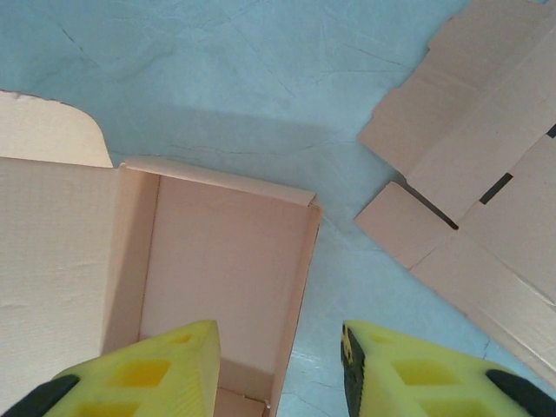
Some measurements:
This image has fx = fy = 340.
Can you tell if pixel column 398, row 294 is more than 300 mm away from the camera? No.
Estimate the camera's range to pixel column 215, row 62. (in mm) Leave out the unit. 203
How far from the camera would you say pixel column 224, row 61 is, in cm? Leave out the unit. 20.2
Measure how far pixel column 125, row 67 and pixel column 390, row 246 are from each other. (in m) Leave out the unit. 0.196
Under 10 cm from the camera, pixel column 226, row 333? No.
